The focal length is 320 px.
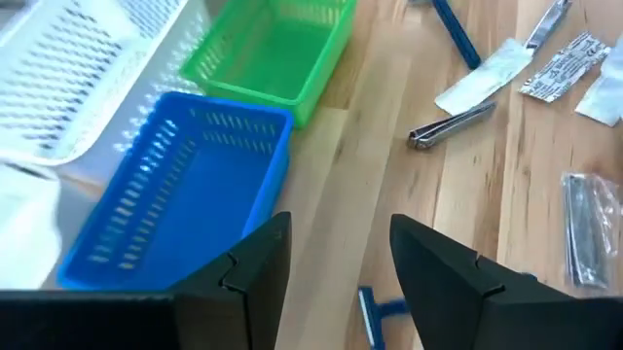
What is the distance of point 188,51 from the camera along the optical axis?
26.6 cm

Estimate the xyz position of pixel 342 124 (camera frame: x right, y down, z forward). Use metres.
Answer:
(0.025, -0.047, 0.280)

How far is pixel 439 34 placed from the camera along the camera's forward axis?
0.309m

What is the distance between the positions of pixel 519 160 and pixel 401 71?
12.8 cm

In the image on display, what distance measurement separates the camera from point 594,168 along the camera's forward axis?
0.232 metres

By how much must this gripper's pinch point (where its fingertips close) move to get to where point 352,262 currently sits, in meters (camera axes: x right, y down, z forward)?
(0.018, 0.042, 0.119)

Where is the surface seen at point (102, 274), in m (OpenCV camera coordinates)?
(-0.146, 0.067, 0.217)

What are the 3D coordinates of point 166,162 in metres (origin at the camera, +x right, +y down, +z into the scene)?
(-0.121, -0.013, 0.259)

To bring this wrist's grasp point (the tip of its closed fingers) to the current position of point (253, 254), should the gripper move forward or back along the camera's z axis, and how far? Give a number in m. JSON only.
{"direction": "back", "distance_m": 0.035}

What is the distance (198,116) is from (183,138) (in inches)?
1.01

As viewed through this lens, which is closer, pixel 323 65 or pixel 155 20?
pixel 323 65

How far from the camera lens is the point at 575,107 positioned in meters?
0.254

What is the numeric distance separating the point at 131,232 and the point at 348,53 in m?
0.251

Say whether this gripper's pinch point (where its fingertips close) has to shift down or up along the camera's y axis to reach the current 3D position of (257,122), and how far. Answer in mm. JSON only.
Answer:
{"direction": "up", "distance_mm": 61}

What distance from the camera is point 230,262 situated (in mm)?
70

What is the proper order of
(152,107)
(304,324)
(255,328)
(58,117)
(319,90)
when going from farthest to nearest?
(58,117) → (319,90) → (152,107) → (304,324) → (255,328)

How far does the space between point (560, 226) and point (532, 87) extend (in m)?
0.121

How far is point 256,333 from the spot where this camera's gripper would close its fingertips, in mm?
50

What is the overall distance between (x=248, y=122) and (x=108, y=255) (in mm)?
139

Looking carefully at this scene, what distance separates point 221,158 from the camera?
0.914 feet

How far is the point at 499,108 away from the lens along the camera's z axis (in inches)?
10.41

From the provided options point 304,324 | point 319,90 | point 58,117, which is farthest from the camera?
point 58,117

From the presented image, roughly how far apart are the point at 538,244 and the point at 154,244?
0.286 m

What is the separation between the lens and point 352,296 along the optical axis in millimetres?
219

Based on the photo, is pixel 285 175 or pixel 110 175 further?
pixel 285 175

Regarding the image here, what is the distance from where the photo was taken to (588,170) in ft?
0.761

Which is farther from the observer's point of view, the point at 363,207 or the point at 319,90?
the point at 319,90
